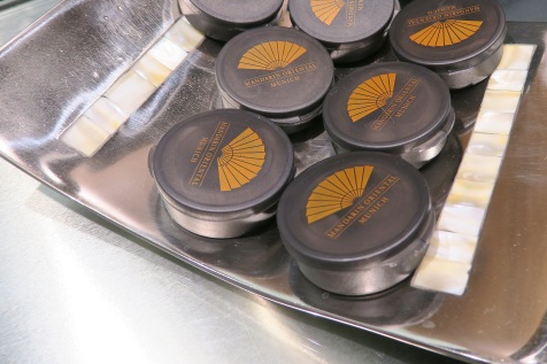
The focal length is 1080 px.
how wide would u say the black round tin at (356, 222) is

5.4 centimeters

